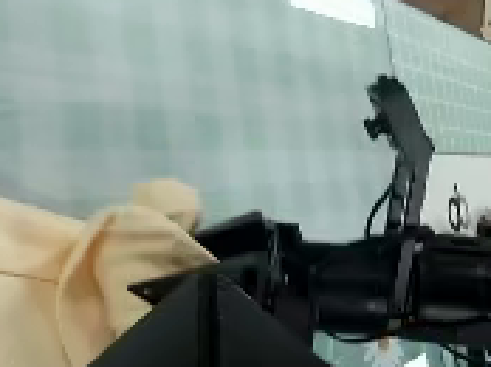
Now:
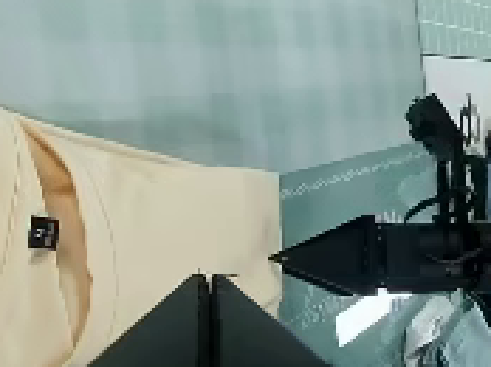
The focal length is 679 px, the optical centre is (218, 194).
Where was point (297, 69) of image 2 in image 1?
[289, 164]
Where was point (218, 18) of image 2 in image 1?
[218, 122]
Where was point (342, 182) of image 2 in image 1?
hidden
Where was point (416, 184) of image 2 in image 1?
hidden
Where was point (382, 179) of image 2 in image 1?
hidden
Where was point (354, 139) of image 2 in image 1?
[342, 225]
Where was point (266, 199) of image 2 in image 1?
hidden
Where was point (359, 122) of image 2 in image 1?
[348, 210]
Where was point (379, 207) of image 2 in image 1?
hidden
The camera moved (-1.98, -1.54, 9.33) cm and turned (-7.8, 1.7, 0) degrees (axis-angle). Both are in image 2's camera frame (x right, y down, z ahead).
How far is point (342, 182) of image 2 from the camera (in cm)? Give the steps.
Same point in image 1: hidden, so can't triangulate
Estimated depth: about 70.6 cm
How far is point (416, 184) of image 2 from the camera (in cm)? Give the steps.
Same point in image 1: hidden, so can't triangulate
Estimated depth: about 86.2 cm
